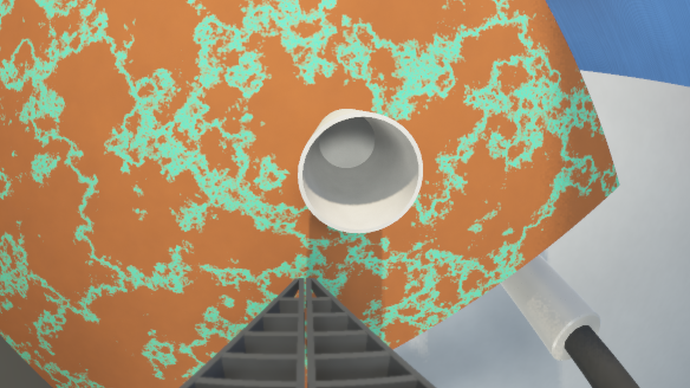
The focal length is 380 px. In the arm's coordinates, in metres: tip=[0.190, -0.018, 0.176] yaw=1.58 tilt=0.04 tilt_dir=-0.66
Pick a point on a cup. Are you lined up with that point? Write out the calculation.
Cup: at (359, 170)
Going straight down, the gripper lands at: (307, 185)
Offset right in the picture: about 0.047 m
Offset up in the picture: about -0.014 m (as if seen from straight overhead; perspective puts the point's pixel above the landing spot)
Picture right, in the arm's axes = (cos(yaw), sin(yaw)) = (cos(1.58), sin(1.58)) = (-0.009, 1.000)
Picture up, in the arm's axes = (-sin(yaw), cos(yaw)) = (-1.000, -0.009)
Move = offset right * picture right + offset up * picture up = 0.047 * (-0.009, 1.000) + (-0.014) * (-1.000, -0.009) = (0.014, 0.047) m
Goal = tip + move = (0.190, -0.018) + (0.014, 0.047) = (0.204, 0.029) m
Distance to move = sqrt(0.014^2 + 0.047^2) = 0.049 m
Lined up (within 0.02 m)? 0.049 >= 0.02, so no
